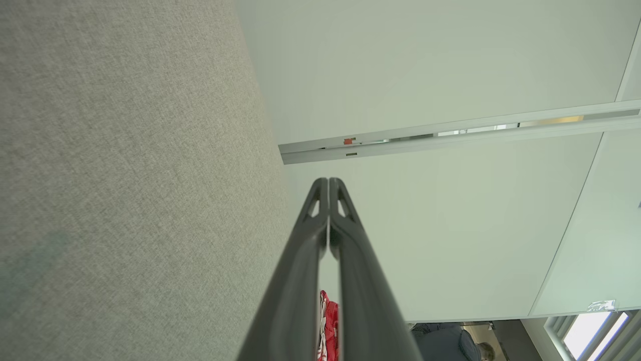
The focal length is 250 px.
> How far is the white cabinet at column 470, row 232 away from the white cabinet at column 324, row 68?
about 0.779 m
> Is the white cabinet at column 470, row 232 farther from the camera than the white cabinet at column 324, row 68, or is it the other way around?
the white cabinet at column 470, row 232
